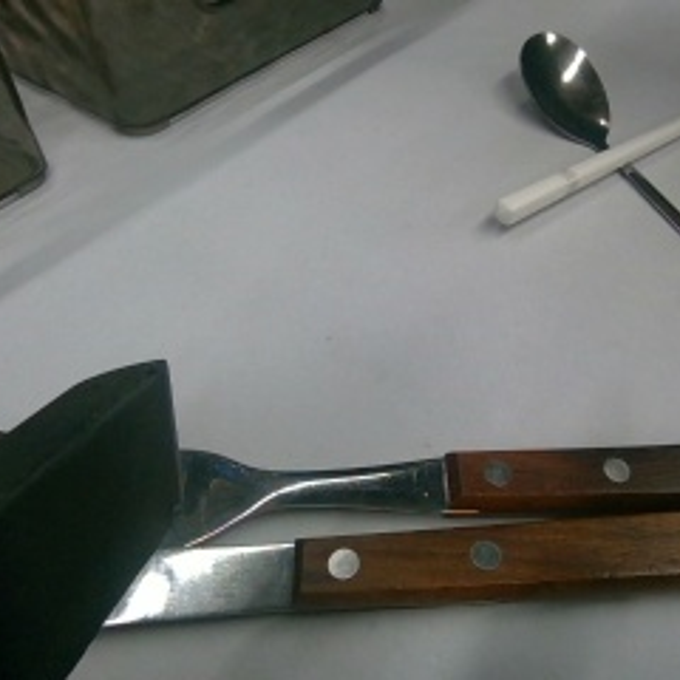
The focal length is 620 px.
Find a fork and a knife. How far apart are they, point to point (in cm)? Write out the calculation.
Fork: pixel (638, 477), depth ~ 13.3 cm
Knife: pixel (587, 556), depth ~ 12.1 cm
Offset across the image ~ 1.9 cm
Depth offset = 13.3 - 12.1 = 1.2 cm
Distance = sqrt(offset across the image**2 + depth offset**2) = sqrt(1.9**2 + 1.2**2) = 2.2 cm
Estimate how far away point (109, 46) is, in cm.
18.5
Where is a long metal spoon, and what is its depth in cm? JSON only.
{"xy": [562, 80], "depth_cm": 23.2}
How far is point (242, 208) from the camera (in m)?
0.19
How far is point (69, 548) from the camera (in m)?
0.06
